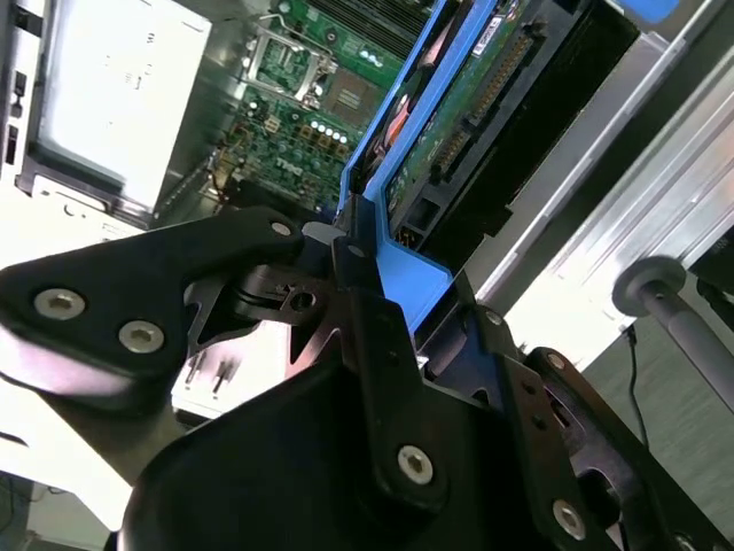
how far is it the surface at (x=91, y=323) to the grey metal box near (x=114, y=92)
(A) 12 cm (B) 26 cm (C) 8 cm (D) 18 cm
(B)
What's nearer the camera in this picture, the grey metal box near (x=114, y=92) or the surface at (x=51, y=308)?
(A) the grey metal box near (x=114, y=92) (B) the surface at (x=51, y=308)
(B)
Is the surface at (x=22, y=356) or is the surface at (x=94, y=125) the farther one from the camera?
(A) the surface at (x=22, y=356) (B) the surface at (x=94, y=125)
(B)
